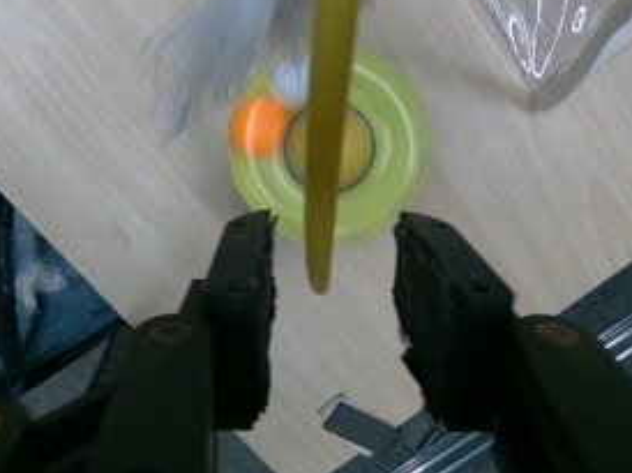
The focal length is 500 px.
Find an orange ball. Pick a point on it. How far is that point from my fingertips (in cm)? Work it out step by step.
Where the fingertips would meet: at (331, 250), depth: about 11.2 cm
Orange ball: at (261, 118), depth: about 20.5 cm
Ahead = object depth - fingertip depth = 20.5 - 11.2 = 9.3 cm
Right of the fingertips: about -2.1 cm
Down from the fingertips: about -4.8 cm
Distance = sqrt(ahead^2 + right^2 + down^2) = sqrt(9.3^2 + (-2.1)^2 + (-4.8)^2) = 10.7 cm
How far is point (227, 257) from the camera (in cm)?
8.6
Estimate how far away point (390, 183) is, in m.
0.219
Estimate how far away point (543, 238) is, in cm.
28.3
